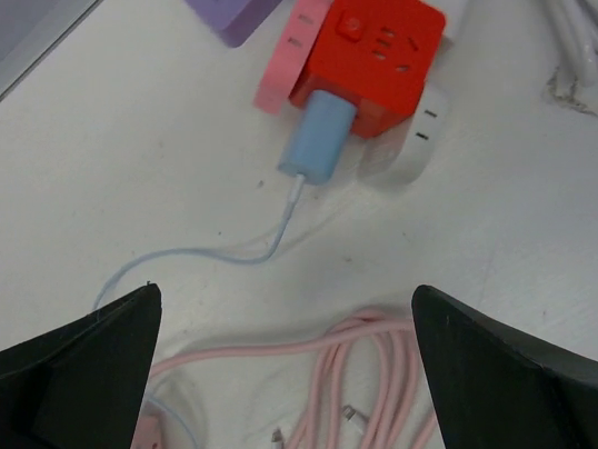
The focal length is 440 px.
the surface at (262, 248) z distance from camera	31.4cm
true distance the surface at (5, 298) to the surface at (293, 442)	26.7cm
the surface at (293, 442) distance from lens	31.1cm
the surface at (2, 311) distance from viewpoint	35.8cm
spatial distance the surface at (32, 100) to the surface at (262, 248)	22.2cm
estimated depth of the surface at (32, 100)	34.6cm
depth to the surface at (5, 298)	35.7cm
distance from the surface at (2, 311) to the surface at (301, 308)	25.8cm
